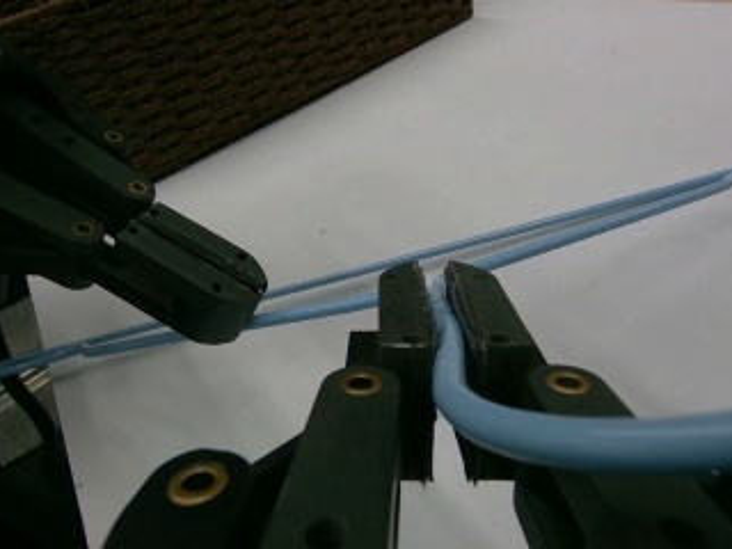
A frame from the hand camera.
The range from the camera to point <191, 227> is 0.15 meters.
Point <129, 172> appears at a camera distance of 0.15 meters.
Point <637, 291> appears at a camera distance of 0.18 meters.
